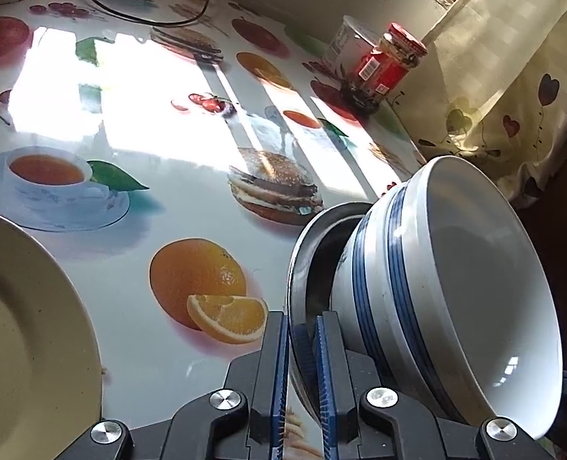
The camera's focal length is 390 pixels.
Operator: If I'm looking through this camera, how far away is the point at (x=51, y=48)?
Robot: 27.2 centimetres.
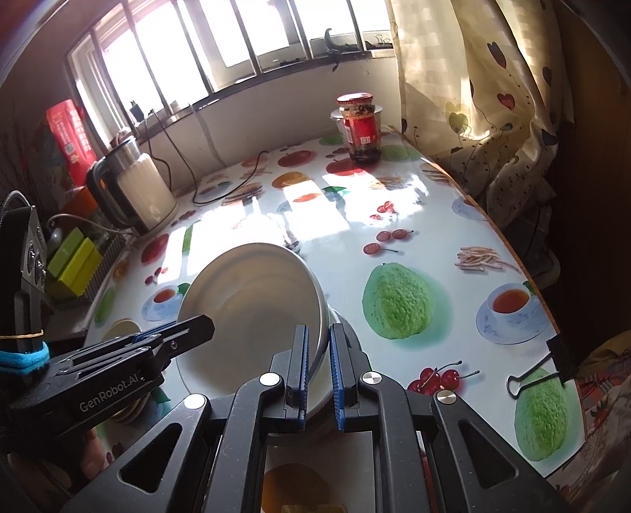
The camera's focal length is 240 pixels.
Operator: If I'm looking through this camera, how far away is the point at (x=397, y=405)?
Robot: 6.2 centimetres.
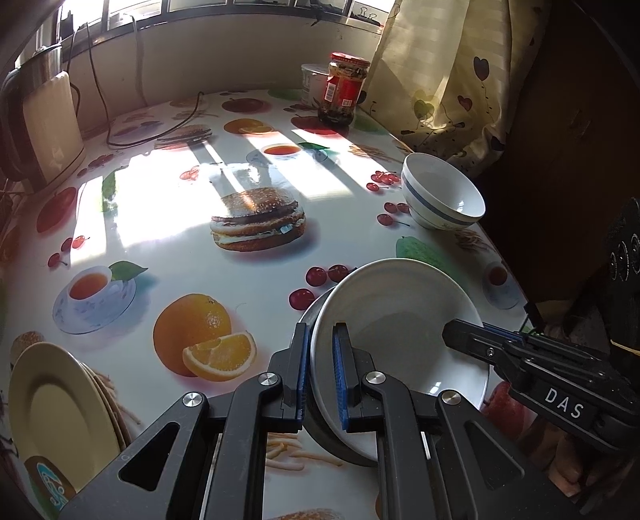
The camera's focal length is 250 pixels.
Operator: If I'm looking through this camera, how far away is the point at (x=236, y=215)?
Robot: 23.0 centimetres.
